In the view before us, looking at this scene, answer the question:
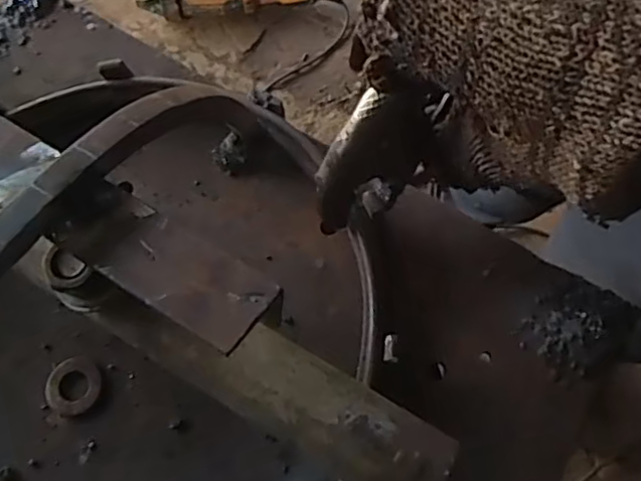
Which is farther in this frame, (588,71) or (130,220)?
(130,220)

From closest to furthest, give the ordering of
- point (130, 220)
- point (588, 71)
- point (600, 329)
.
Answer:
point (588, 71), point (130, 220), point (600, 329)

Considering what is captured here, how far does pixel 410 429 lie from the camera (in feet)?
0.721

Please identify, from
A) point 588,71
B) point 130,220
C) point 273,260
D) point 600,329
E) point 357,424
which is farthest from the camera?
point 273,260

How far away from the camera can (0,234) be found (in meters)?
0.174

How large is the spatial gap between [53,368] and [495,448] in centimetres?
18.7

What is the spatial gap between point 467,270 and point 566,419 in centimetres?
7.2

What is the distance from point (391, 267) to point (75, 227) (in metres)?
0.136

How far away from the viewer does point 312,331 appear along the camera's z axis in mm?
275

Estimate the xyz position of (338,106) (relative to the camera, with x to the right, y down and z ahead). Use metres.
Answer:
(0.035, -0.262, 1.255)

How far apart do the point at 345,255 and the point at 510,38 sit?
0.465ft

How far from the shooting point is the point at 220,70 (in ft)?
4.225

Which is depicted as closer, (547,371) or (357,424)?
(357,424)

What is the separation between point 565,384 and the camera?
10.26 inches

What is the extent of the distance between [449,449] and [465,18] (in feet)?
0.450

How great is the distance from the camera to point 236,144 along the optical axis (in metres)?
0.291

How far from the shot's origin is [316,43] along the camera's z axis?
51.30 inches

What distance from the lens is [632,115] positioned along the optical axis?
0.503 feet

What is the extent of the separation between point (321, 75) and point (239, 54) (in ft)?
0.570

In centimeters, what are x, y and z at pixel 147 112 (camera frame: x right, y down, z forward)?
(-5.5, -4.1, 20.6)

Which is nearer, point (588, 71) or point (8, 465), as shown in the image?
point (588, 71)

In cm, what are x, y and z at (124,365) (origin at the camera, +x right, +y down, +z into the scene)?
(-8.4, 5.4, 27.6)

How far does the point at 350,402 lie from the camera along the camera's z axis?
22.1 cm
